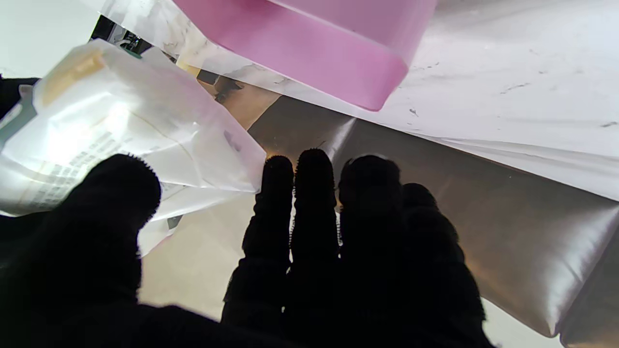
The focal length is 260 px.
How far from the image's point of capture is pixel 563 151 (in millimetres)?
265

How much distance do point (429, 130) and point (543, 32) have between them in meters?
0.254

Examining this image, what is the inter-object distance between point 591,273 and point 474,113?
0.845ft

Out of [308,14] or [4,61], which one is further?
[4,61]

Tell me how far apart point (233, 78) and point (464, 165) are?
23.49 inches

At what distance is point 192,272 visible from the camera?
1.953ft

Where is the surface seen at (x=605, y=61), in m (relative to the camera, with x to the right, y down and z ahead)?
(0.165, -0.064, 0.141)

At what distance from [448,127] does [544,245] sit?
0.665 ft

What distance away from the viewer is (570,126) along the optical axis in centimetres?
21.6

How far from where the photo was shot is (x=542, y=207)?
0.358 m

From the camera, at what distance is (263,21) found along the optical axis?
0.784 ft

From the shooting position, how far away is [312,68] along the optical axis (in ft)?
0.774

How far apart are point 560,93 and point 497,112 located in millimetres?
69

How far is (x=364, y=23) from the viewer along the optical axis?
0.114 m

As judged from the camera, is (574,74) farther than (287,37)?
No

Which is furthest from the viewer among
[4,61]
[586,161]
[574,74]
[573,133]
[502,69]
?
[4,61]

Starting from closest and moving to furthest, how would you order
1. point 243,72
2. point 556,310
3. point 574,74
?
point 574,74
point 556,310
point 243,72

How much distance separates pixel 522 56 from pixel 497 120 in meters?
0.115

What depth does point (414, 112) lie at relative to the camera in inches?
13.90

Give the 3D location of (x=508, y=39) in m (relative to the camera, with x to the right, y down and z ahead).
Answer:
(0.124, -0.085, 0.159)

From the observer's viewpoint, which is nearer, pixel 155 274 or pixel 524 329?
pixel 524 329

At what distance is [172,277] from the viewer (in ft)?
2.033

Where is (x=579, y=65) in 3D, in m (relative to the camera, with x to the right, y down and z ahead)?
(0.162, -0.067, 0.153)
